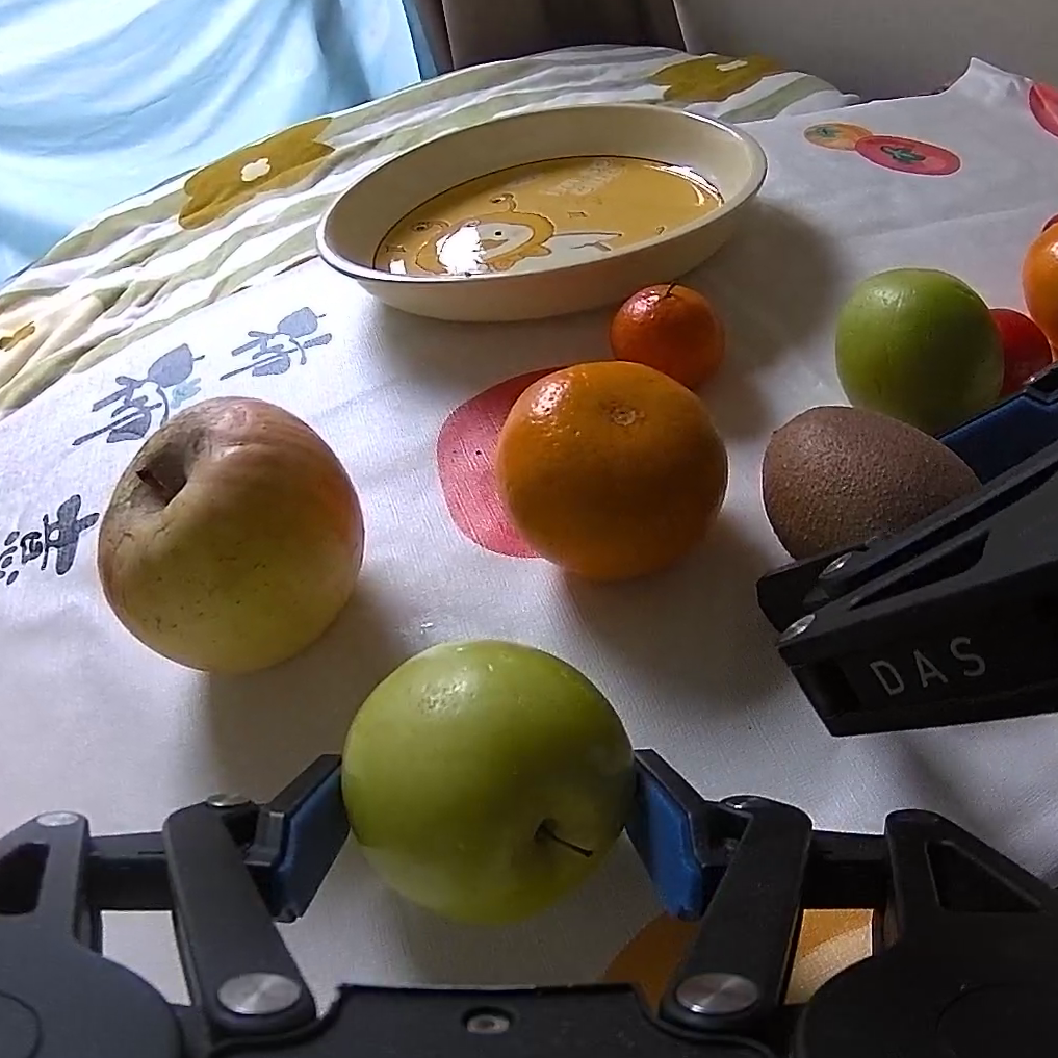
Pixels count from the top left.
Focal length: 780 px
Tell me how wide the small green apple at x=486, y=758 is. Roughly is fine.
I'd say 5 centimetres.

